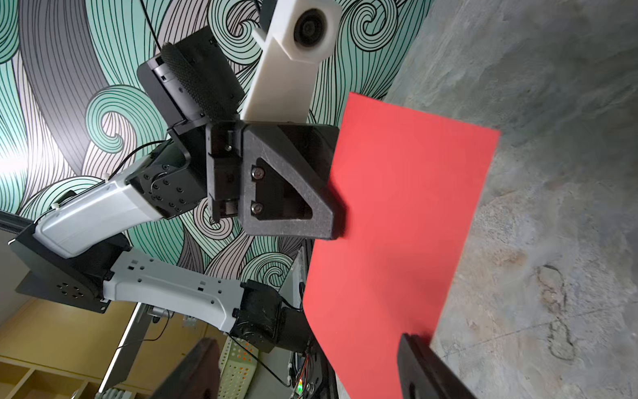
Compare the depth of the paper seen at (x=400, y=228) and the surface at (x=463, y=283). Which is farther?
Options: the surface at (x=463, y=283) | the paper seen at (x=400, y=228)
the surface at (x=463, y=283)
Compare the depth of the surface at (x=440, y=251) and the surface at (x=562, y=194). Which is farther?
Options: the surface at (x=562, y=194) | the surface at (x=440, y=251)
the surface at (x=562, y=194)
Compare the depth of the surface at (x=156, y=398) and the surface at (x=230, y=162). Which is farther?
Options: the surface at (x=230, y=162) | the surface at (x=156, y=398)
the surface at (x=230, y=162)
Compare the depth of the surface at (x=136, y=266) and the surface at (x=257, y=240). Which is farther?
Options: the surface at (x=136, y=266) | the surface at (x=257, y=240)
the surface at (x=257, y=240)
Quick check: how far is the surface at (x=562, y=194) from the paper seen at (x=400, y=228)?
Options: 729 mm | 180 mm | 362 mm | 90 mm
180 mm
